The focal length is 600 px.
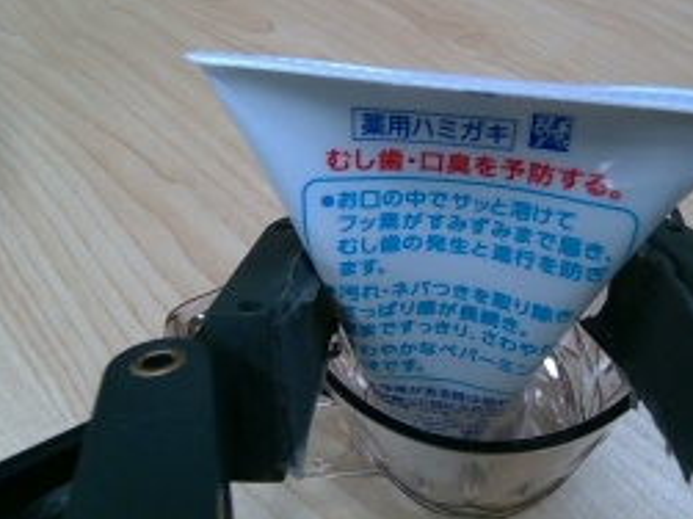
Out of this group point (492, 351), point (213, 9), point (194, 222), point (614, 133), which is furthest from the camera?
point (213, 9)

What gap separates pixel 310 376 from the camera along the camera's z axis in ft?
0.273

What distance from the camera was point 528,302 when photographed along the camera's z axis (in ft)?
0.248

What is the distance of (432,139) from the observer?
2.54 inches

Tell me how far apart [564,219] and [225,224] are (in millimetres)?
199

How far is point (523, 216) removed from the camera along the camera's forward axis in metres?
0.068

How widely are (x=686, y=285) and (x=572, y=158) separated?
0.099ft

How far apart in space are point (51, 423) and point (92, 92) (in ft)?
0.548

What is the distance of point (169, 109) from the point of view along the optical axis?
0.294 m

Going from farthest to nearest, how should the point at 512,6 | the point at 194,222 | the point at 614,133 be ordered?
1. the point at 512,6
2. the point at 194,222
3. the point at 614,133

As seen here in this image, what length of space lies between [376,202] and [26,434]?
0.194 m

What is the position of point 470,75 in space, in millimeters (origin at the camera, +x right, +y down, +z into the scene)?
(59, -87, 274)

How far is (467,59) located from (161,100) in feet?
0.489

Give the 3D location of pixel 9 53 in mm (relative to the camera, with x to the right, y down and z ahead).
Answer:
(-176, -110, 337)

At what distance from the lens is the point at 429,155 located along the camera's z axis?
66 millimetres

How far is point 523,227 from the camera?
0.227 feet

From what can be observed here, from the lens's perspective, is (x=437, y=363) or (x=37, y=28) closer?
(x=437, y=363)

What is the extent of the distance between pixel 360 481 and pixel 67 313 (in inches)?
5.11

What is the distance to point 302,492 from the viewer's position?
192 mm

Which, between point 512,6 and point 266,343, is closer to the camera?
point 266,343

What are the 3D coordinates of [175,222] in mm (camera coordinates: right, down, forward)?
(-69, -16, 257)

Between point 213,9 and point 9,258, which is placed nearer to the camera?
point 9,258

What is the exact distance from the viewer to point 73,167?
28.4 cm
